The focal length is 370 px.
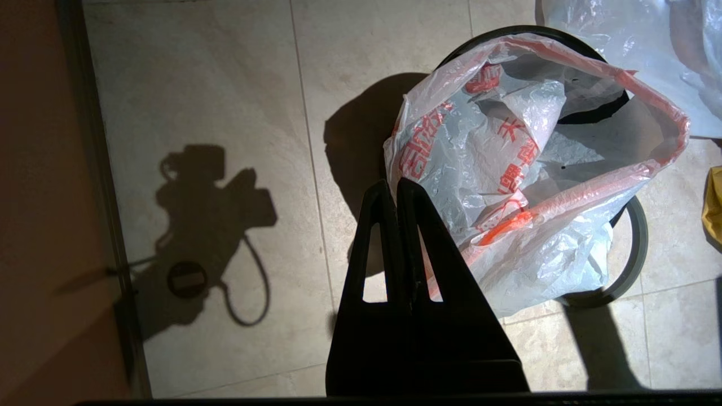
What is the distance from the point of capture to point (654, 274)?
720mm

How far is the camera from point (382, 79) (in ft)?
1.98

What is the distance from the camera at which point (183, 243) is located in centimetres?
56.8

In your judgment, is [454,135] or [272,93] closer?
[454,135]

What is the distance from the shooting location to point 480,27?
623 mm

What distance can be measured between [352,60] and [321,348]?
0.48 m

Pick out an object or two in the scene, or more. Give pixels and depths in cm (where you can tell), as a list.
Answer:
- full trash bag (524,169): 32.6 cm
- grey hoop (639,248)
- black bin (485,40)

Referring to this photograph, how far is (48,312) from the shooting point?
1.272 feet

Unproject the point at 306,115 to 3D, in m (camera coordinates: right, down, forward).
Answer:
(-0.087, -0.148, 0.586)

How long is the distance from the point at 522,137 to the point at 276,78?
1.291 ft

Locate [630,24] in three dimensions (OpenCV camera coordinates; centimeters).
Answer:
(46.0, -31.1, 61.5)

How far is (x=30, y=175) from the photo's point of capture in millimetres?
380

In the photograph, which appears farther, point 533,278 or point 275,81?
point 275,81

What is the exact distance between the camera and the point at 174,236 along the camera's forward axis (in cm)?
56.5

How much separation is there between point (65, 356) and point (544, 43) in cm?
57.8

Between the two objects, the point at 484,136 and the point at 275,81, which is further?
the point at 275,81

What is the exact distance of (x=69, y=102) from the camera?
459 millimetres

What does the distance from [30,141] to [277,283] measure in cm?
35.7
